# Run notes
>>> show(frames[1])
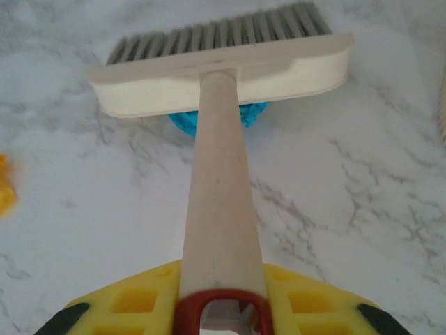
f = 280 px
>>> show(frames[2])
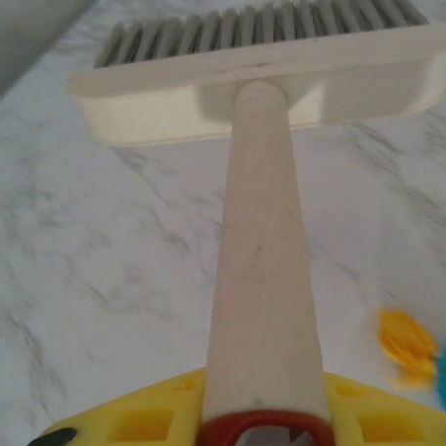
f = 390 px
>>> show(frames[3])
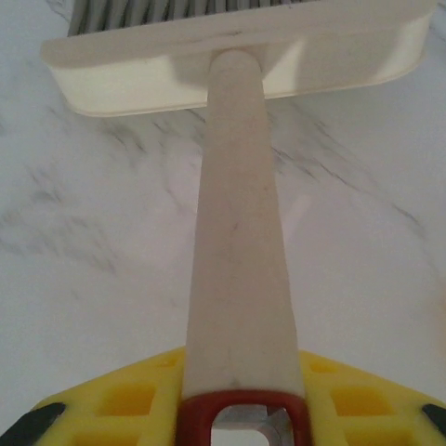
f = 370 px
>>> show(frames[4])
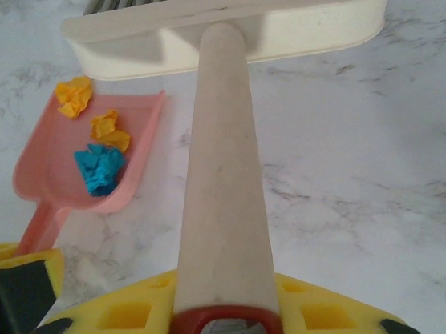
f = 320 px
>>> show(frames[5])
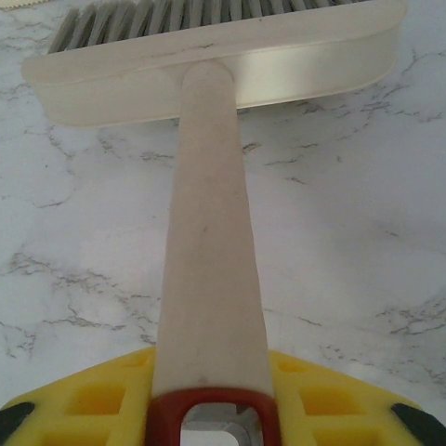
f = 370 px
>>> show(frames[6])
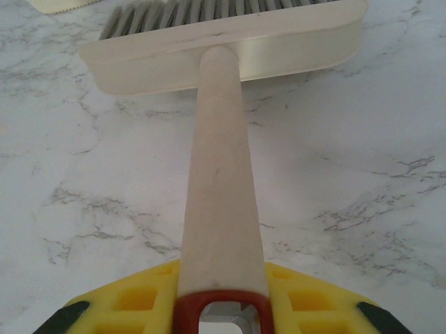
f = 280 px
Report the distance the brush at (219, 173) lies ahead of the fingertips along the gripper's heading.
1.1 cm
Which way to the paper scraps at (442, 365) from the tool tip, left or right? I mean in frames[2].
right
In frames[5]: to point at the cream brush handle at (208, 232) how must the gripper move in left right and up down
left by 0.2 cm, up by 3.3 cm
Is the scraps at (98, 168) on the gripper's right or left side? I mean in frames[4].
left
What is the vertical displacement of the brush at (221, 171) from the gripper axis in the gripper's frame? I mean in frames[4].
up by 3.3 cm
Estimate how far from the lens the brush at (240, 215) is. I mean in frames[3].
9.0 cm
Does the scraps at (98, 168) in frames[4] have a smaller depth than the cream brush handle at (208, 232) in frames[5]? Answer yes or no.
no
